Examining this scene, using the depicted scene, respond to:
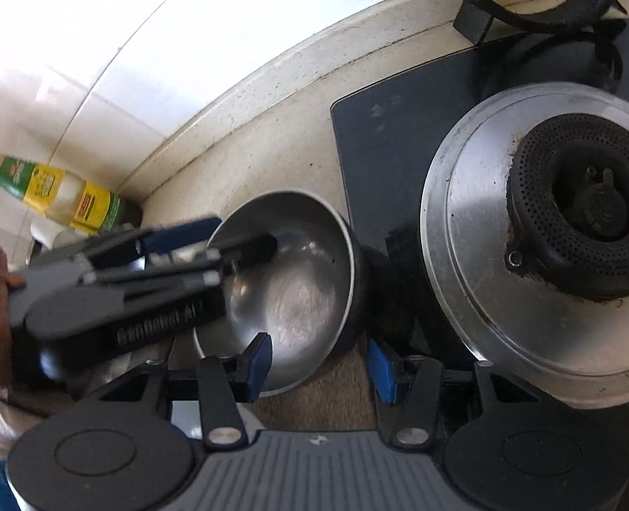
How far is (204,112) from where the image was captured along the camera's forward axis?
1.022ft

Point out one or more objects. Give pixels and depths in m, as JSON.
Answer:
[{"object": "bottle", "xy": [59, 193], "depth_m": 0.294}, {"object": "round steel plate", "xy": [487, 291], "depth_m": 0.142}]

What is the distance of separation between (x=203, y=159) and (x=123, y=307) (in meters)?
0.29

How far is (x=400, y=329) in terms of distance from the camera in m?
0.17

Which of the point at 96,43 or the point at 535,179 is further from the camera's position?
the point at 96,43

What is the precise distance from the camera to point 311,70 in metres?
0.28

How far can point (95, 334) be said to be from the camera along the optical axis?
8.9 cm

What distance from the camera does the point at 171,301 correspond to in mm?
109

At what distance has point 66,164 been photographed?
33.3cm

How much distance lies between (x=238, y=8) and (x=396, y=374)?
0.30 m

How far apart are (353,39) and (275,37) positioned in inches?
2.86

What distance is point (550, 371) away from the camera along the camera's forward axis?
0.11 metres

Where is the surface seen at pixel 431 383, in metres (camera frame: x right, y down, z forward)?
(0.031, 0.034, 0.075)

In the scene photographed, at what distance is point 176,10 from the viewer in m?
0.20

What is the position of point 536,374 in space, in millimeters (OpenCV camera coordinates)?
(106, 56, 117)

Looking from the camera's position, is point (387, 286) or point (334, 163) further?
point (334, 163)

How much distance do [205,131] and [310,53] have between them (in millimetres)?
150

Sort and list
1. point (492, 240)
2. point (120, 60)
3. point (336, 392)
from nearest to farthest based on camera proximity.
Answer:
1. point (492, 240)
2. point (336, 392)
3. point (120, 60)
